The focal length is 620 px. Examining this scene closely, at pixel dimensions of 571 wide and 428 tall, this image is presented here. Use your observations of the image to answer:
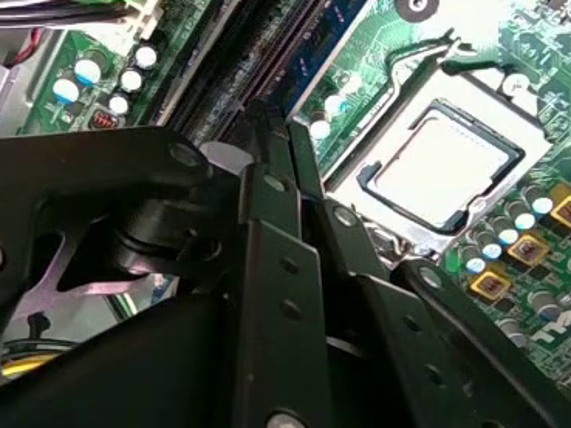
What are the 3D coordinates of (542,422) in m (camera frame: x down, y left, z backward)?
(0.032, -0.040, -0.101)

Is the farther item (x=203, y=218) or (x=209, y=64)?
(x=209, y=64)

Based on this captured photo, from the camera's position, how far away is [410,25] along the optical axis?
0.17 m

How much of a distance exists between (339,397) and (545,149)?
134 mm

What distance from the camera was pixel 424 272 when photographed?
0.429 feet

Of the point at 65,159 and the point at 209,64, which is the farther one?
the point at 209,64

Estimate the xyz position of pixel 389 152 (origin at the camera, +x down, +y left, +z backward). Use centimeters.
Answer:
(-1.9, -3.1, -19.2)

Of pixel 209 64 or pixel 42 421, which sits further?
pixel 209 64

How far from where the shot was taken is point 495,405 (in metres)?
0.11

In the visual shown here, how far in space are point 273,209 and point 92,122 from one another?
95 mm

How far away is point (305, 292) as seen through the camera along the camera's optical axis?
0.09 metres

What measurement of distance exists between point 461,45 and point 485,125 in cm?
2.6

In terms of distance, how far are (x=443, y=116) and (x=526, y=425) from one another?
104 mm

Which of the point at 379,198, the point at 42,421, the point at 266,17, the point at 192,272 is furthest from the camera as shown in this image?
the point at 379,198

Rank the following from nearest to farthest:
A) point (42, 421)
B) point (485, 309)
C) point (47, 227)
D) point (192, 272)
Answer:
1. point (42, 421)
2. point (47, 227)
3. point (192, 272)
4. point (485, 309)

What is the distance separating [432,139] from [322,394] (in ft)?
0.42

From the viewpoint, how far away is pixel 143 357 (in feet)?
0.25

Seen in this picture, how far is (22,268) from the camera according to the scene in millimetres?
74

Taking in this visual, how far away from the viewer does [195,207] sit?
113 mm

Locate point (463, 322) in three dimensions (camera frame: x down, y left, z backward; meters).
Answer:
(0.020, -0.032, -0.118)

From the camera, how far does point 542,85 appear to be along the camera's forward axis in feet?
0.61

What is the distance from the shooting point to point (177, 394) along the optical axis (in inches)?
2.87
